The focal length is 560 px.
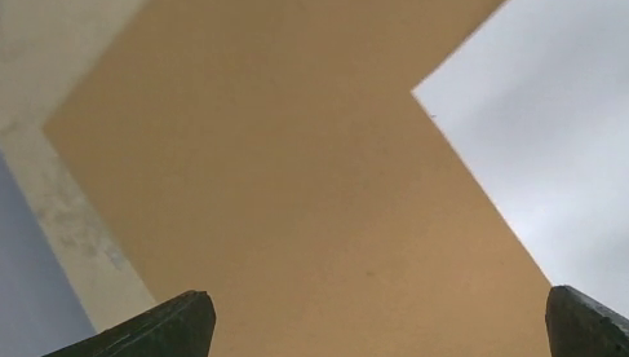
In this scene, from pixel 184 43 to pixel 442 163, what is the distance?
16.7cm

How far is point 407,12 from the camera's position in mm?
265

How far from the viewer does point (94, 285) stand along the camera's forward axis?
0.424m

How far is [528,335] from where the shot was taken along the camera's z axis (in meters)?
0.265

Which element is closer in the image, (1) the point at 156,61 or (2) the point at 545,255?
(2) the point at 545,255

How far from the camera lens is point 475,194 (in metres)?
0.265

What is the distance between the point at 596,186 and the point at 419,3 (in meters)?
0.119

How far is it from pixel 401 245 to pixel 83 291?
259 millimetres

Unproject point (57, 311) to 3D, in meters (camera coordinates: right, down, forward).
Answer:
(-0.195, 0.103, 0.461)

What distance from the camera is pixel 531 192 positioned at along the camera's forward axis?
0.823 feet

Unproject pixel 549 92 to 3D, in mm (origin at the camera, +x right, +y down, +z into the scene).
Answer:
(106, -39, 238)

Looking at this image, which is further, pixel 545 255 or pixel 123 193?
pixel 123 193

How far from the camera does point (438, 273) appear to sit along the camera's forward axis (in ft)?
0.932

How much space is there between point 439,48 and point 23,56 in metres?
0.291

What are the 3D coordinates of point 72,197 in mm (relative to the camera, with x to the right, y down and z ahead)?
(-164, 14, 414)

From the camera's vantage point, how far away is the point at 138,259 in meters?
0.395

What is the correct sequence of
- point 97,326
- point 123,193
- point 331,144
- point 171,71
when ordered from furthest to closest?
point 97,326 > point 123,193 > point 171,71 > point 331,144

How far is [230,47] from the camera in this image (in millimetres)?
322

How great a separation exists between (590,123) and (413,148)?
86mm

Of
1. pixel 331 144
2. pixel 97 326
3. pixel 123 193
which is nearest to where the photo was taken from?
pixel 331 144

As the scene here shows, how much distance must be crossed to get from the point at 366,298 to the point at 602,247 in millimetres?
131

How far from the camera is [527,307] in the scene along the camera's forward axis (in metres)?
0.262

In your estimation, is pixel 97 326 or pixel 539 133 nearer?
pixel 539 133
